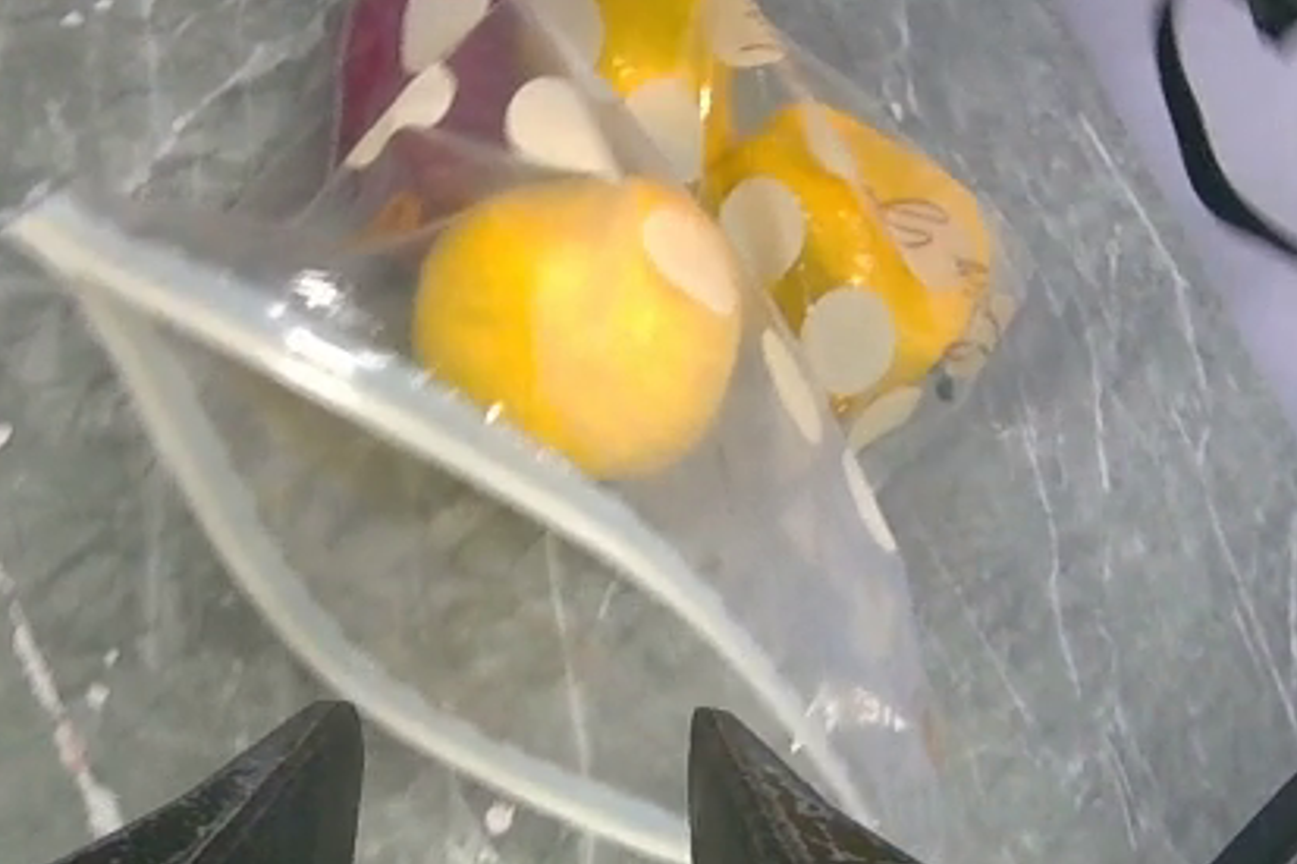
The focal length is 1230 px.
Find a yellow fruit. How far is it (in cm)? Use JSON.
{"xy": [865, 237], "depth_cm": 33.9}
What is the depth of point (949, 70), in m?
0.55
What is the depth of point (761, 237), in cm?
33.5
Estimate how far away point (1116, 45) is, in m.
0.67
